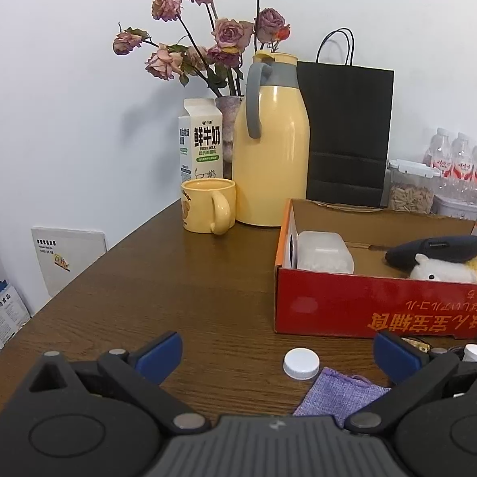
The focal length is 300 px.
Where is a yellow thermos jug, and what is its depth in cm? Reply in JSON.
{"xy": [272, 123], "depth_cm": 45.9}
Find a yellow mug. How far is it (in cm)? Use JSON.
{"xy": [207, 200], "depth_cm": 46.6}
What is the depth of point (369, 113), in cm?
55.4
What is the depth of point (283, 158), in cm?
48.9
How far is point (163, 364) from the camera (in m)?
0.119
